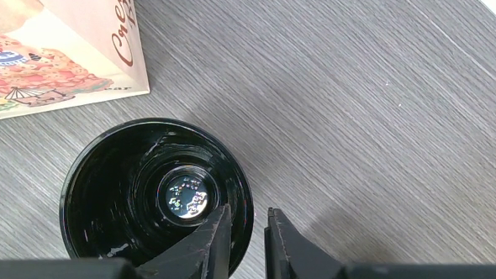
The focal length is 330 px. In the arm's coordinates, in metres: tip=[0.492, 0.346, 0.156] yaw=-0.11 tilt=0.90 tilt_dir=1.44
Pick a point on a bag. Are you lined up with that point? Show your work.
Bag: at (63, 41)
Going straight down, the gripper lands at: (245, 201)
Error right in the image ≈ -0.095 m
Error up in the image ≈ 0.086 m
Image right, in the arm's axes = (cos(yaw), sin(yaw)) = (cos(-0.11), sin(-0.11)) = (0.994, -0.110)
Image up, in the arm's axes = (-sin(yaw), cos(yaw)) = (0.110, 0.994)
Move = error right * image right + error up * image up = -0.095 * (0.994, -0.110) + 0.086 * (0.110, 0.994) = (-0.085, 0.096) m
New position = tip + move = (0.492, 0.346) + (-0.085, 0.096) = (0.407, 0.442) m
Distance to move = sqrt((-0.085)^2 + 0.096^2) = 0.128 m
Lined up (within 0.02 m)? 0.128 >= 0.02, so no
